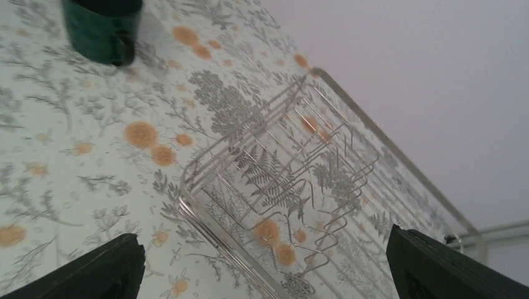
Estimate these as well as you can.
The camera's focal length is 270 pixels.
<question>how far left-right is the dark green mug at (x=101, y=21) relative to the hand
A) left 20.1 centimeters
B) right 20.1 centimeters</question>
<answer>A)</answer>
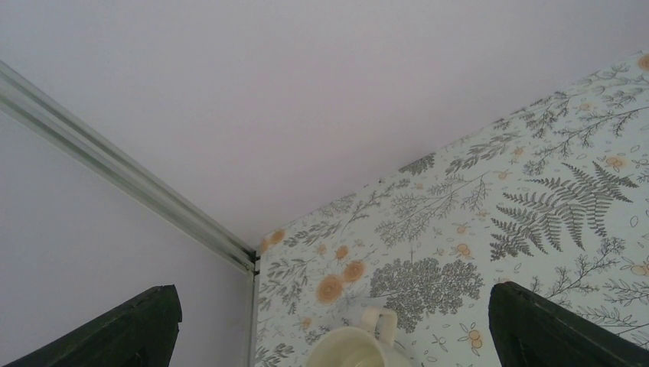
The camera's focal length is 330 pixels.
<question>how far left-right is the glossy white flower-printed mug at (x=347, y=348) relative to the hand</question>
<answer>right 1.7 centimeters</answer>
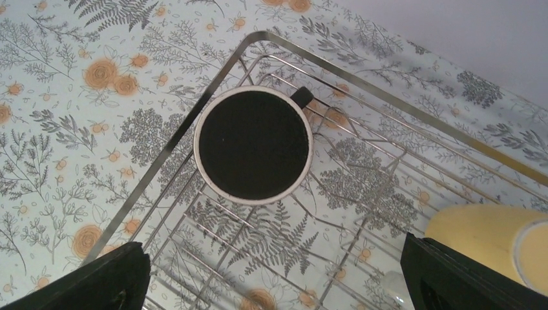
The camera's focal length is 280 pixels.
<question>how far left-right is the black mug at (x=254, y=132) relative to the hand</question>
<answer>left 1.9 centimeters</answer>
